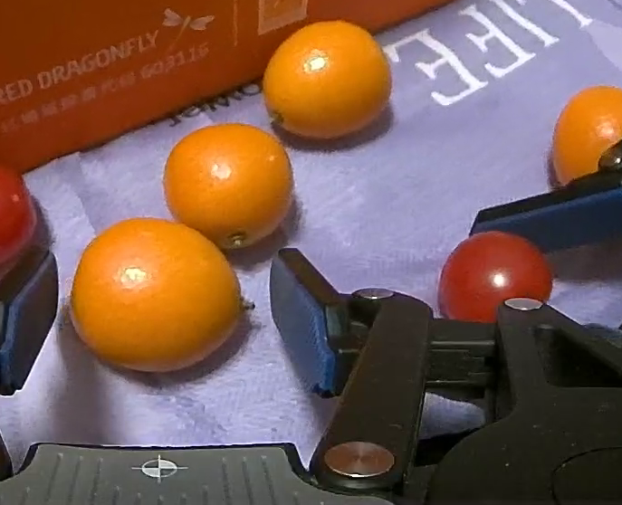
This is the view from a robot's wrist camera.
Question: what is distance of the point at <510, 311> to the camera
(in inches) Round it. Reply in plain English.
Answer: From the lens, the point at <510, 311> is about 4 inches away.

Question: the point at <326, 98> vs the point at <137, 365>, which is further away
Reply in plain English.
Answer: Depth comparison of the point at <326, 98> and the point at <137, 365>: the farther is the point at <326, 98>.

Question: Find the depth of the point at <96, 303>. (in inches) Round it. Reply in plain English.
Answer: The range from the camera to the point at <96, 303> is 6 inches.

